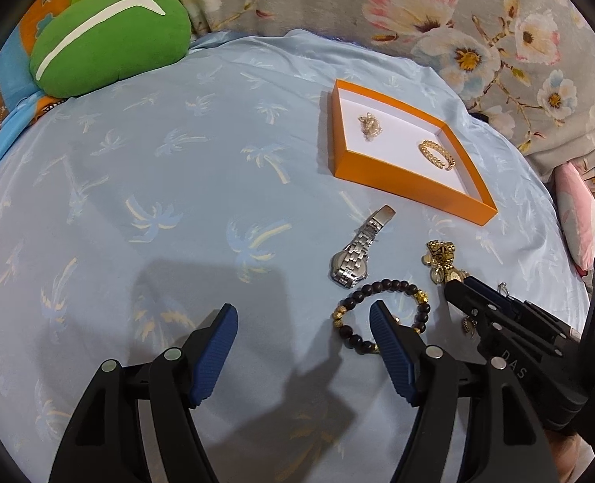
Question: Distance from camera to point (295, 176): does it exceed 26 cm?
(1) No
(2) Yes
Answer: (1)

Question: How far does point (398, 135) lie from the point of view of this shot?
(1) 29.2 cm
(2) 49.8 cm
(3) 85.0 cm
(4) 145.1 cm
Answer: (1)

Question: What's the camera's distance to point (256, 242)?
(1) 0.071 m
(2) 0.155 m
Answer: (2)

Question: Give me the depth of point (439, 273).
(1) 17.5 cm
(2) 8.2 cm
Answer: (1)

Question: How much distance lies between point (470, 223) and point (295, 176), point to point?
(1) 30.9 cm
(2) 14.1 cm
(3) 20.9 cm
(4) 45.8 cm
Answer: (3)

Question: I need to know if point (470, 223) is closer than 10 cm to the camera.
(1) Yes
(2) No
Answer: (2)

